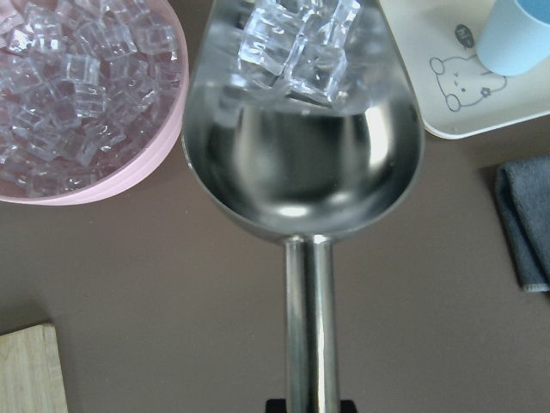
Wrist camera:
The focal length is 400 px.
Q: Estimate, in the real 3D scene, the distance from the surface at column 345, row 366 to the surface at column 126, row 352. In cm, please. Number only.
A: 18.1
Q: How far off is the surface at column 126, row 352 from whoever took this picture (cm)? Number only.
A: 33.0
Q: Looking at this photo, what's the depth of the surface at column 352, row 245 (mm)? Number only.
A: 345
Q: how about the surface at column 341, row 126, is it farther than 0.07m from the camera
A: Yes
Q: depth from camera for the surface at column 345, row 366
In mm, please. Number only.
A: 321
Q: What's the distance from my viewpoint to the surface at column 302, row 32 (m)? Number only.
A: 0.138
